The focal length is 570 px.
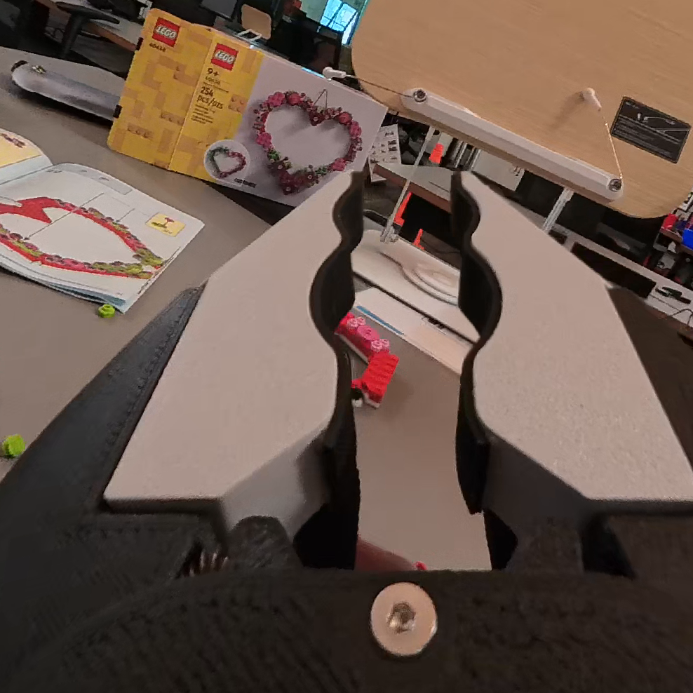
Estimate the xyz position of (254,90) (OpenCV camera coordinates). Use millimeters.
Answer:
(-88, -257, 524)

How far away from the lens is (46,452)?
0.256 feet

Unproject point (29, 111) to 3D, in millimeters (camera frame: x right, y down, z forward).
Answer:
(-303, -237, 548)

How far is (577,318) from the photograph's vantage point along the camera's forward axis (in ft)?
0.28

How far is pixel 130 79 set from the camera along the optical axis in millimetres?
506

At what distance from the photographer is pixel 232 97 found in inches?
20.67

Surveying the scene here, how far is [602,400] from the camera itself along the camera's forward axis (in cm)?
7.5

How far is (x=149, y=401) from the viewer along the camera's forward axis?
3.24 inches

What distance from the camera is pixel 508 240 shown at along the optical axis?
0.10 m

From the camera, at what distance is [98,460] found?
3.01 inches

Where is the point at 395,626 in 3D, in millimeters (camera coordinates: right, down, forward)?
(5, 25, 59)

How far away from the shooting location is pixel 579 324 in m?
0.09
